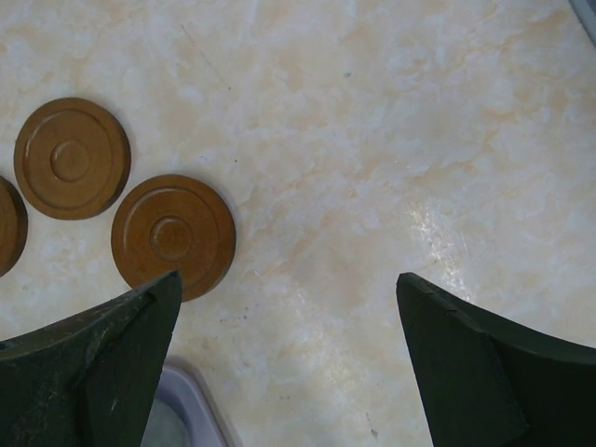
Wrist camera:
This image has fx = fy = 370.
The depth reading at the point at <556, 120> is 274 mm.
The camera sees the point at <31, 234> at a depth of 337 mm.
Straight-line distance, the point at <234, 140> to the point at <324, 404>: 234 mm.
